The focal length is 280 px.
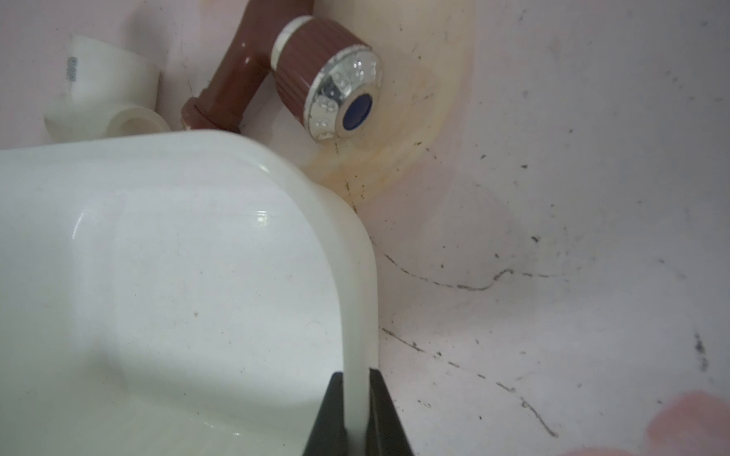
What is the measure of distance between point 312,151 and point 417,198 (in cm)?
5.7

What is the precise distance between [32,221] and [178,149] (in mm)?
175

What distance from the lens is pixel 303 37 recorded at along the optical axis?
0.321 feet

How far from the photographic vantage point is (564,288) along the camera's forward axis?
4.45 inches

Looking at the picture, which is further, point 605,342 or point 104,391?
point 104,391

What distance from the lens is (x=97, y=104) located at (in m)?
0.13

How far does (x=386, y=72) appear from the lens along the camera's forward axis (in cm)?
12.5

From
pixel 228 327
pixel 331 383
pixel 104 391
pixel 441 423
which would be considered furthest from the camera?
pixel 104 391

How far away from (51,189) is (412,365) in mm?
228

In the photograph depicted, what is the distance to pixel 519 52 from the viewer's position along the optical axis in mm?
110

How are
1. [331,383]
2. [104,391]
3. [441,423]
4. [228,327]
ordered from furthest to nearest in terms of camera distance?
[104,391], [228,327], [441,423], [331,383]

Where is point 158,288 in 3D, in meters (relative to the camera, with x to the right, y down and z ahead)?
(-0.131, 0.035, 0.168)

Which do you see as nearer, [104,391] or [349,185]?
[349,185]

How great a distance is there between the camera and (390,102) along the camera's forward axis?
126 mm

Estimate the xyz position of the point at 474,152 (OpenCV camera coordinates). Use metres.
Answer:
(0.046, -0.030, 0.118)

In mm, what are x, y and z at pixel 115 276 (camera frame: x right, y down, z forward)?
(-168, 30, 178)

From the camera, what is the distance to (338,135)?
0.11 meters

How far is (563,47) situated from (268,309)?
0.554ft

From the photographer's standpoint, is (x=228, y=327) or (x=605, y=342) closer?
(x=605, y=342)

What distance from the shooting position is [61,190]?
0.16 m

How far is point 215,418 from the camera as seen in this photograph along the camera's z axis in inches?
6.51

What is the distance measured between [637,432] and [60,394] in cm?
31.4

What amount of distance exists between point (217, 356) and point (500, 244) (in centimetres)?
16.3
